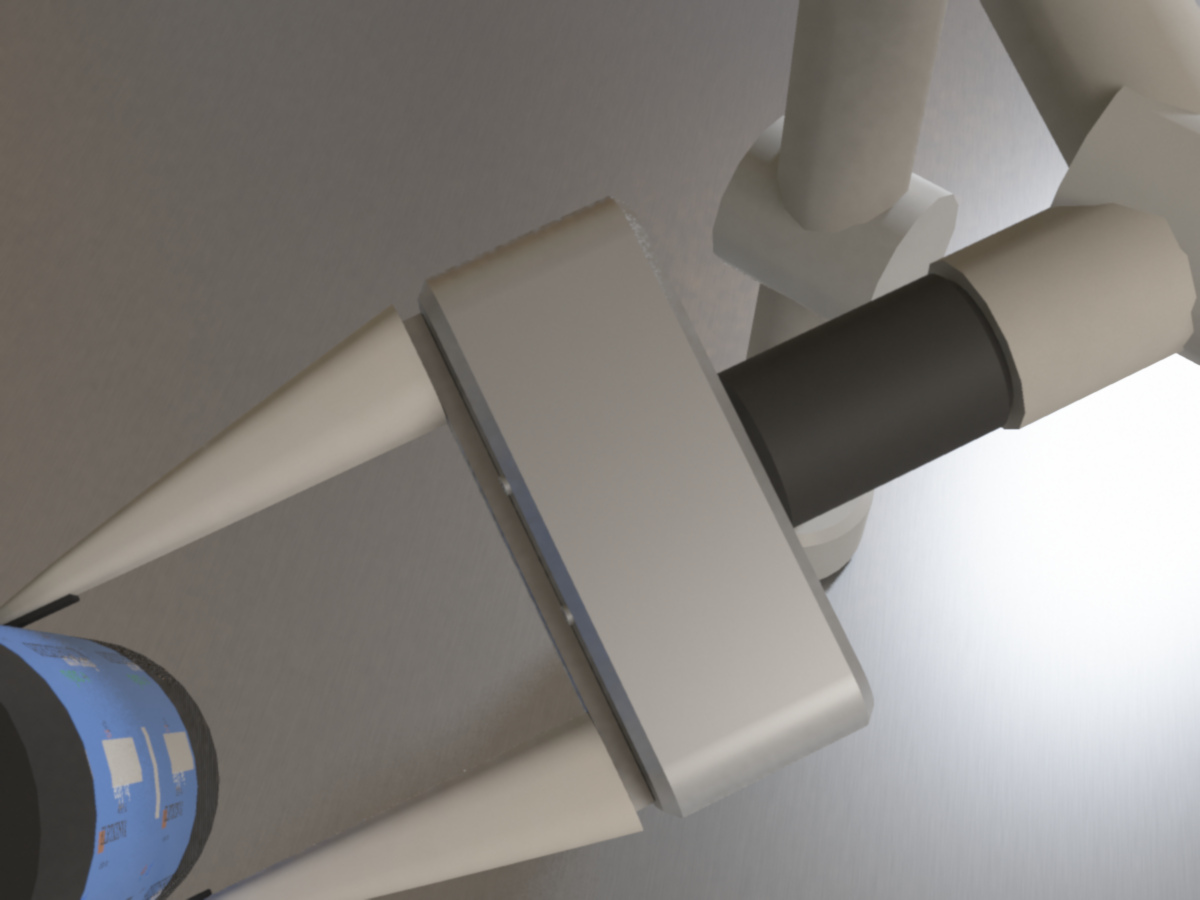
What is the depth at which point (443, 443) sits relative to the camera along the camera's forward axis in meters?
0.816

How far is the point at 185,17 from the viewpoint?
1010mm

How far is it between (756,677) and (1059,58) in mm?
180

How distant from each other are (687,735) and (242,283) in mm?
519

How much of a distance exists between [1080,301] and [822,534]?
1.069ft

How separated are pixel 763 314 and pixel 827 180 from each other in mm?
83

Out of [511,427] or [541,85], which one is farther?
[541,85]

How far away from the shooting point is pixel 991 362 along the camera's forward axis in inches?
17.16

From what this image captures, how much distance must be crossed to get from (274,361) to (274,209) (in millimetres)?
106

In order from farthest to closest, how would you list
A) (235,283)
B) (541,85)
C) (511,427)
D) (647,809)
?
(541,85)
(235,283)
(647,809)
(511,427)

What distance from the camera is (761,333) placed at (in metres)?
0.699

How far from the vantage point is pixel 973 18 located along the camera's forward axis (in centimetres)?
106.0

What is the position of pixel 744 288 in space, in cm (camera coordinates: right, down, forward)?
(7.2, -8.0, 89.6)

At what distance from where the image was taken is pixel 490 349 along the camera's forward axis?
0.425m

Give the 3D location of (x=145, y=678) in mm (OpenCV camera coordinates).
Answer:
(-107, 54, 425)

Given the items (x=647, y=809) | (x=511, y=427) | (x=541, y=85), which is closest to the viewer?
(x=511, y=427)

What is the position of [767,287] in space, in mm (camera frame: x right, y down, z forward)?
(63, -62, 683)

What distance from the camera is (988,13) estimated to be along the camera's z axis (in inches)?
19.08

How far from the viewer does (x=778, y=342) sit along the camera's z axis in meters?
0.692

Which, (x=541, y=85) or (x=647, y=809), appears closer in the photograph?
(x=647, y=809)

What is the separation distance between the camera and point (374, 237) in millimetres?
902

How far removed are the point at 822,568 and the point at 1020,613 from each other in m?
0.088

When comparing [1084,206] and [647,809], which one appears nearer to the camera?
[1084,206]
